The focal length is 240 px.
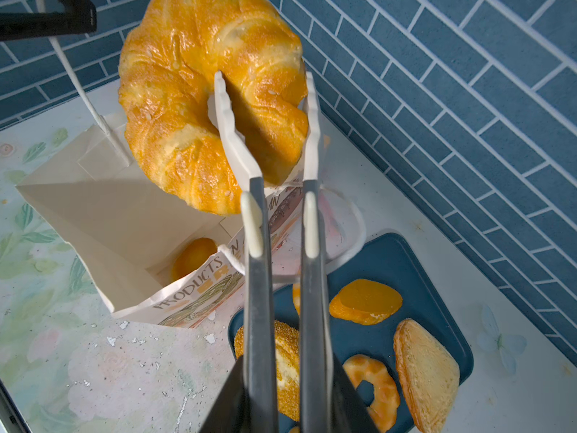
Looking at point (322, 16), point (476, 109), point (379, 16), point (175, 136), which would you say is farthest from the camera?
point (322, 16)

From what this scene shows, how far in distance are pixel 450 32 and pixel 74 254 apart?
2.141ft

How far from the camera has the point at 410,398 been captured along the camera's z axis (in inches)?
14.47

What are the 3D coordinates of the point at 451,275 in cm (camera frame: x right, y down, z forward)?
(34.2, 11.8, 51.7)

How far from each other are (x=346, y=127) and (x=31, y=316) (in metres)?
0.66

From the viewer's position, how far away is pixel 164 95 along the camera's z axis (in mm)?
141

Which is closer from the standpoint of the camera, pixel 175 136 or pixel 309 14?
pixel 175 136

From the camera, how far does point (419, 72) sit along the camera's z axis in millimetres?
417

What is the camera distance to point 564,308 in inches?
18.05

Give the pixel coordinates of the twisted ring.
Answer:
(171, 112)

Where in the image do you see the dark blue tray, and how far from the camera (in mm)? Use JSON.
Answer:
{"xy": [414, 265], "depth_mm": 505}

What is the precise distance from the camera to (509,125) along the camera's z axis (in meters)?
0.37

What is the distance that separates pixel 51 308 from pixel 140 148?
0.38 metres

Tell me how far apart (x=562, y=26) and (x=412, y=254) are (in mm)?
352

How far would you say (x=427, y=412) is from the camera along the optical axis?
35.3 cm

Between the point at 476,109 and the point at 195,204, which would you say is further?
the point at 476,109

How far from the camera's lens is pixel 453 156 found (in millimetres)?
451

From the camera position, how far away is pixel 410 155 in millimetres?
511

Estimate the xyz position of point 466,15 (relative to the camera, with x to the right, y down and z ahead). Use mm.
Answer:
(235, -249, 340)
